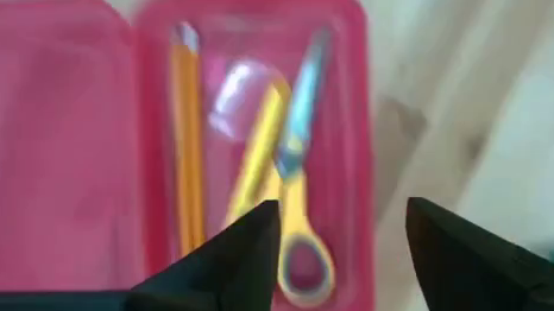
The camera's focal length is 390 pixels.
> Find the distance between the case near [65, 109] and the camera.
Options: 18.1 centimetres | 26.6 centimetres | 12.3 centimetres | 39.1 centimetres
26.6 centimetres
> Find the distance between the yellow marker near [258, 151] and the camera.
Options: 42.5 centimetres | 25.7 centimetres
25.7 centimetres
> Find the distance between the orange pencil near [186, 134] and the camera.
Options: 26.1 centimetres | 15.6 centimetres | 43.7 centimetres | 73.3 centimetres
26.1 centimetres
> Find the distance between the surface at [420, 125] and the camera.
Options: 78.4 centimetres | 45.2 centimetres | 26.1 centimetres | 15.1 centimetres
26.1 centimetres
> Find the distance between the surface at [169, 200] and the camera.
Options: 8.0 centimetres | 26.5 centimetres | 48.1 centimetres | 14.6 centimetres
26.5 centimetres
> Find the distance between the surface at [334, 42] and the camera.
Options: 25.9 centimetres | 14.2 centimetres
25.9 centimetres
